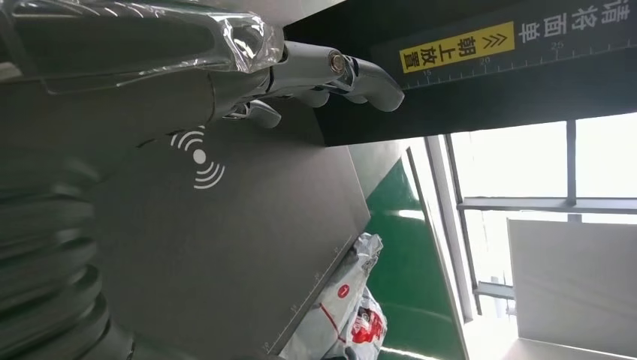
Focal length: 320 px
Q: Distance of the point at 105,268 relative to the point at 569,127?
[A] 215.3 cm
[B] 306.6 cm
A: A
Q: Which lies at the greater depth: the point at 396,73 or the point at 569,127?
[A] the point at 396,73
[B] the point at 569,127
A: B
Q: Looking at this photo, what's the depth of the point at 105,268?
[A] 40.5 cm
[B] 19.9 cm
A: B
